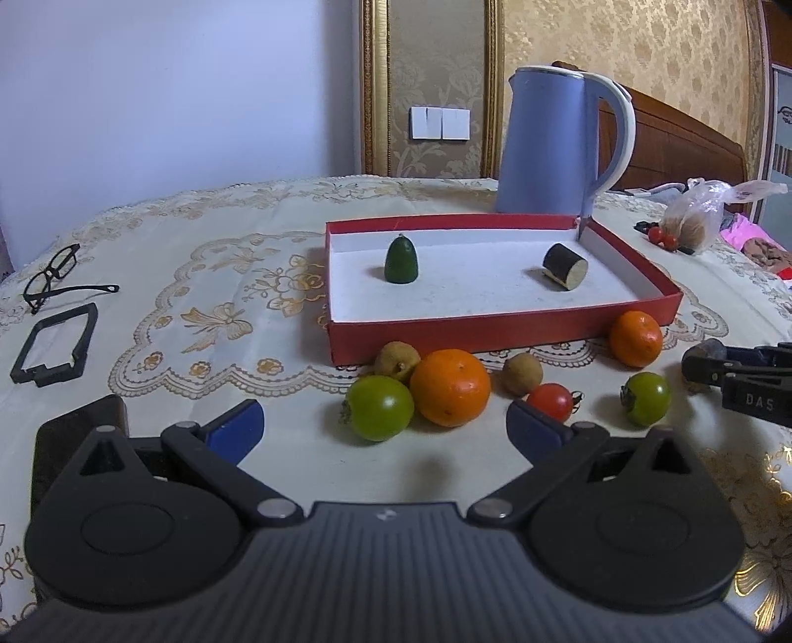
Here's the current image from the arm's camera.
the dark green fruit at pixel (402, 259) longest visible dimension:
43 mm.
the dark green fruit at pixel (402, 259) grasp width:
27 mm.
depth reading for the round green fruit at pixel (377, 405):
178 mm.
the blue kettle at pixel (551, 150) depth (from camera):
416 mm.
